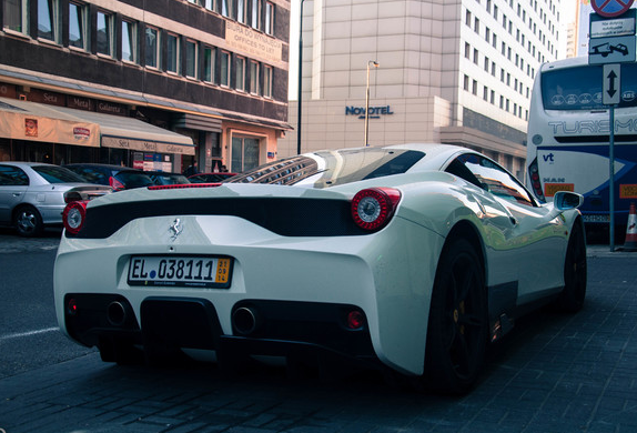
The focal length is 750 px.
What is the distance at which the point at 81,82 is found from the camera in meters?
25.8

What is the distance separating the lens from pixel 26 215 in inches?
577

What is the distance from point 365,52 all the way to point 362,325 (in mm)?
57882

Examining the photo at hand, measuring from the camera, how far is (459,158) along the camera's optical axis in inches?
177

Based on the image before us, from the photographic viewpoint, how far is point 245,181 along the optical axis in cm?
410

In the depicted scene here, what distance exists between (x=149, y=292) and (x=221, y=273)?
376 mm

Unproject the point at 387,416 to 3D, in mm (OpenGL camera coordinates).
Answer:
(308, -889, -3340)

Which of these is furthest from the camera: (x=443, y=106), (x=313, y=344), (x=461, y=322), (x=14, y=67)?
(x=443, y=106)

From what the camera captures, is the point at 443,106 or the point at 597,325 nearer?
the point at 597,325

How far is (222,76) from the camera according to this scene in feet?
113

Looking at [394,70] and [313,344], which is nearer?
[313,344]

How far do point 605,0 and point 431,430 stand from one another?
9564 mm

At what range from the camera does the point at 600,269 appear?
9189 millimetres

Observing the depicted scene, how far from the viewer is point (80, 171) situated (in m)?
16.3

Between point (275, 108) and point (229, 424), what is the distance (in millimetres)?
36746

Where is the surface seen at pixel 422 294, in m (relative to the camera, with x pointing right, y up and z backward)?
(0.46, -0.34, -3.30)

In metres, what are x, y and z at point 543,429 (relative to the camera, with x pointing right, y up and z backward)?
(0.94, -0.89, -3.15)

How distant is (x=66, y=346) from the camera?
16.4ft

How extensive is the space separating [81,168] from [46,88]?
29.5 feet

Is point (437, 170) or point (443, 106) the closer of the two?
point (437, 170)

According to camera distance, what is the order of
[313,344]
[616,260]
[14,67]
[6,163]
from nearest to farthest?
1. [313,344]
2. [616,260]
3. [6,163]
4. [14,67]

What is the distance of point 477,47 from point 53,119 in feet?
152

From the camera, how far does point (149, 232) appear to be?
137 inches
